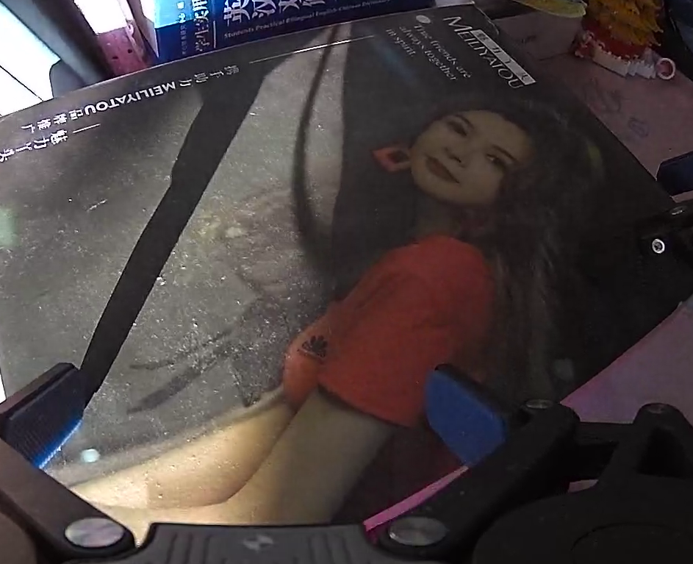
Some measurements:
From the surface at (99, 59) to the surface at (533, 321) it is 28.2 centimeters.
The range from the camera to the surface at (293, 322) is 17.0 centimeters.
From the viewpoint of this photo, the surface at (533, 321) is 18.4 centimeters away.
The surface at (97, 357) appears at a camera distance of 15.2 centimeters.
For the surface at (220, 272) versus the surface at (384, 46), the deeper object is the surface at (384, 46).
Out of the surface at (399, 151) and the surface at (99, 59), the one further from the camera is the surface at (99, 59).
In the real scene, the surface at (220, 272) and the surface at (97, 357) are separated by 4.8 centimeters, point to point.
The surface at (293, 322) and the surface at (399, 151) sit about 8.9 centimeters from each other.
